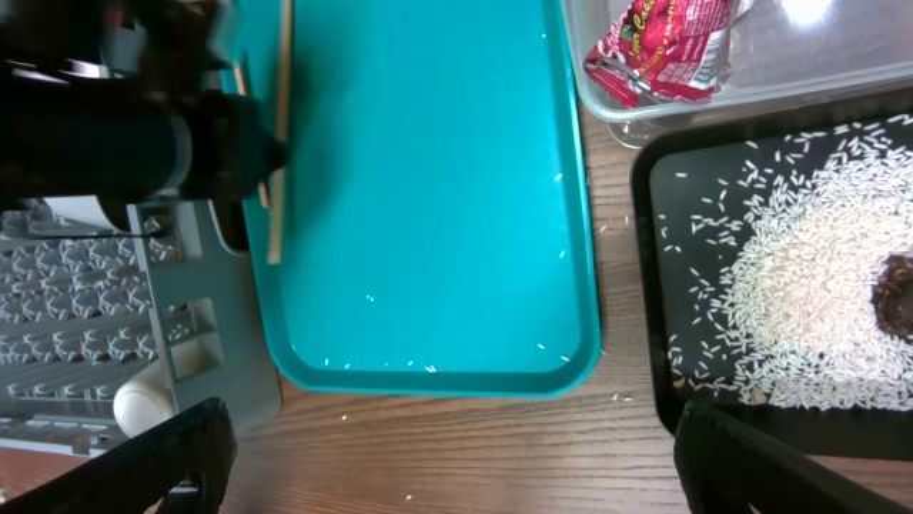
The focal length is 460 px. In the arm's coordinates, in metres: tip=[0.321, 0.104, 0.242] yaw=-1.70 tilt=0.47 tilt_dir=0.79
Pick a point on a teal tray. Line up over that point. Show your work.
Teal tray: at (430, 287)
Spot straight below the gripper: (586, 258)
Gap right in the image: about -0.122 m
Gap up in the image: about -0.033 m
Image right, in the arm's axes = (cos(yaw), sin(yaw)) = (cos(-1.70), sin(-1.70)) = (-0.129, -0.992)
Image up, in the arm's axes = (-sin(yaw), cos(yaw)) = (0.992, -0.129)
Move = gap right * image right + gap up * image up = -0.122 * (-0.129, -0.992) + (-0.033) * (0.992, -0.129) = (-0.017, 0.125) m
Target = tip + move = (0.321, 0.104) + (-0.017, 0.125) = (0.304, 0.229) m
Length of the move = sqrt((-0.017)^2 + 0.125^2) = 0.126 m
Lined up already (within 0.02 m)? 0.126 >= 0.02, so no
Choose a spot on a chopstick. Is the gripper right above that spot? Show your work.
Chopstick: at (238, 79)
Spot straight below the gripper: (586, 258)
Gap right in the image: about -0.305 m
Gap up in the image: about 0.141 m
Image right, in the arm's axes = (cos(yaw), sin(yaw)) = (cos(-1.70), sin(-1.70)) = (-0.129, -0.992)
Image up, in the arm's axes = (-sin(yaw), cos(yaw)) = (0.992, -0.129)
Move = gap right * image right + gap up * image up = -0.305 * (-0.129, -0.992) + 0.141 * (0.992, -0.129) = (0.179, 0.284) m
Target = tip + move = (0.321, 0.104) + (0.179, 0.284) = (0.500, 0.388) m
Length of the move = sqrt(0.179^2 + 0.284^2) = 0.336 m
Lined up (within 0.02 m)? 0.336 >= 0.02, so no
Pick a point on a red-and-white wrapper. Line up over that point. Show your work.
Red-and-white wrapper: at (658, 59)
Spot straight below the gripper: (586, 258)
Gap right in the image: about 0.036 m
Gap up in the image: about 0.106 m
Image right, in the arm's axes = (cos(yaw), sin(yaw)) = (cos(-1.70), sin(-1.70)) = (-0.129, -0.992)
Image up, in the arm's axes = (-sin(yaw), cos(yaw)) = (0.992, -0.129)
Move = gap right * image right + gap up * image up = 0.036 * (-0.129, -0.992) + 0.106 * (0.992, -0.129) = (0.101, -0.049) m
Target = tip + move = (0.321, 0.104) + (0.101, -0.049) = (0.422, 0.055) m
Length of the move = sqrt(0.101^2 + (-0.049)^2) = 0.112 m
Lined up already (within 0.02 m)? 0.112 >= 0.02, so no
